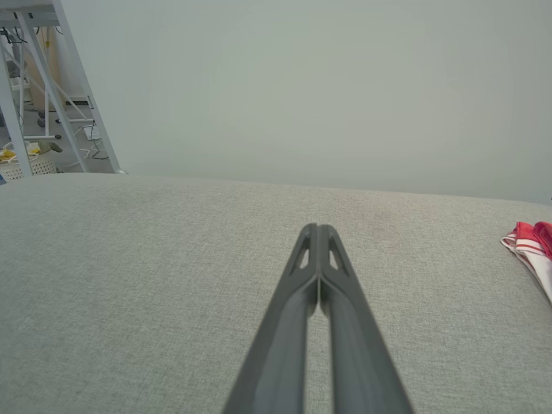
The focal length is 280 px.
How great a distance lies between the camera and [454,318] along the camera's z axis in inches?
9.07

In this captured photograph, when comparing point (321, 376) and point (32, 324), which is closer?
point (321, 376)

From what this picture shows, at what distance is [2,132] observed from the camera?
2.422 m

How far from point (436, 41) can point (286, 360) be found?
2.008ft

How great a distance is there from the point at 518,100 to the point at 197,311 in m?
0.651

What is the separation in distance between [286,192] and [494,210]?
1.039ft

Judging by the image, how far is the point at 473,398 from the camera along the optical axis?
7.03 inches

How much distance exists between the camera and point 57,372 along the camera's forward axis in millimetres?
232

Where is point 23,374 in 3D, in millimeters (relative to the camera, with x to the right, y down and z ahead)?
(-199, 132, 233)

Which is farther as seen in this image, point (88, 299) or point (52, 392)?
point (88, 299)

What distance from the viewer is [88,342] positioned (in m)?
0.249

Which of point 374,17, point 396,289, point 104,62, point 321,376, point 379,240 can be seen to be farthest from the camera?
point 104,62

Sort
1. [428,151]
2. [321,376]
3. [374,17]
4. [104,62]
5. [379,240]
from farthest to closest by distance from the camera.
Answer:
[104,62] > [428,151] > [374,17] > [379,240] > [321,376]

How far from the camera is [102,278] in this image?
310 millimetres

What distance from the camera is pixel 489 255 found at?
0.294m

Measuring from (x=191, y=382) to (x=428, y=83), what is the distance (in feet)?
1.975

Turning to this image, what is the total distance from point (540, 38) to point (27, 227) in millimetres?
860

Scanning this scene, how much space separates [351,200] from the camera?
0.427m

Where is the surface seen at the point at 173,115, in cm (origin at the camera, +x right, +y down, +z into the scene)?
(-25.5, -23.1, 74.0)

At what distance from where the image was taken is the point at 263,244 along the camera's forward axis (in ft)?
1.100

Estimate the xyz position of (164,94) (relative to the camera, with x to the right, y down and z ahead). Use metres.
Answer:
(-0.271, -0.276, 0.716)

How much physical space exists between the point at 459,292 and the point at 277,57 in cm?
54.4

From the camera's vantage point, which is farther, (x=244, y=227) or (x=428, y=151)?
(x=428, y=151)
